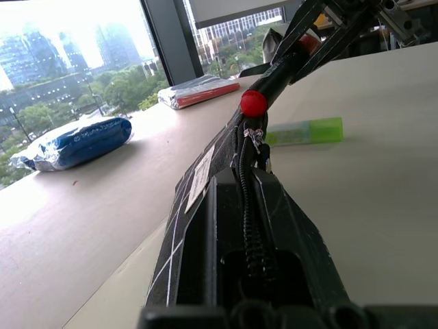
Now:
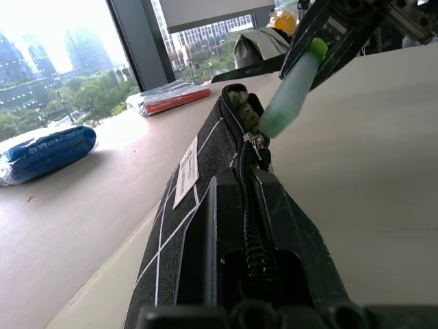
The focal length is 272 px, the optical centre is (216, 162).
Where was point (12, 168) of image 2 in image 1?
[60, 154]
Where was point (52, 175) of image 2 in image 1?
[92, 162]
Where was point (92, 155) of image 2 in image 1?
[127, 145]
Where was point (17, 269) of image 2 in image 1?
[71, 241]
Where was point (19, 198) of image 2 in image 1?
[65, 181]
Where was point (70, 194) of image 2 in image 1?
[110, 179]
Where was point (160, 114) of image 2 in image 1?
[190, 107]
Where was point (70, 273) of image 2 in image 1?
[117, 246]
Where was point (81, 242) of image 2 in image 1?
[124, 220]
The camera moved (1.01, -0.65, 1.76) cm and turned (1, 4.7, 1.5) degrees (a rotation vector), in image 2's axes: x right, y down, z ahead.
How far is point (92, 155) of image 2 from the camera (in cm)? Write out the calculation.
Match in image 1: (127, 145)
Lens distortion: small
With the camera's turn undone = (127, 145) rotated by (-1, -4.7, -1.5) degrees = (101, 152)
Shift in x = 101 - 92 = 9 px, too small to triangulate
Depth ≈ 45.7 cm
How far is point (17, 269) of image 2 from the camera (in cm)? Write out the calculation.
Match in image 1: (71, 241)
Lens distortion: small
With the camera's turn undone = (71, 241) rotated by (-1, -4.7, -1.5) degrees = (42, 254)
Shift in x = 42 - 17 = 25 px
Pixels from centre = 42 - 216 = -174 px
Depth = (focal length · move right - pixels from centre · move ahead) / shift = (272 · 1.01 - (-174) · 1.76) / 25 = (274.72 - (-306.24)) / 25 = 580.96 / 25 = 23.2 cm
